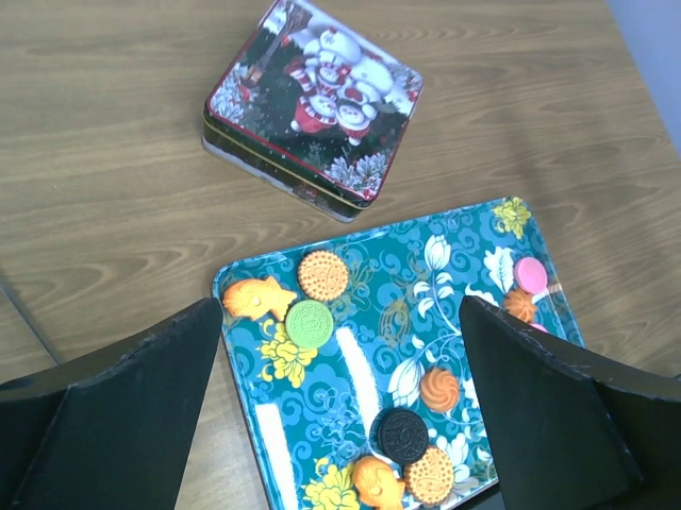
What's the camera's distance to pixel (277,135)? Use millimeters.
About 361 mm
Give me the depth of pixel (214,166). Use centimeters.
About 39.7 cm
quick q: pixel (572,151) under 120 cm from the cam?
Yes
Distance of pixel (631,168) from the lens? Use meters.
About 0.622 m
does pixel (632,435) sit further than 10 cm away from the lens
No
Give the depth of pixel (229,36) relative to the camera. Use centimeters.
About 44.2 cm
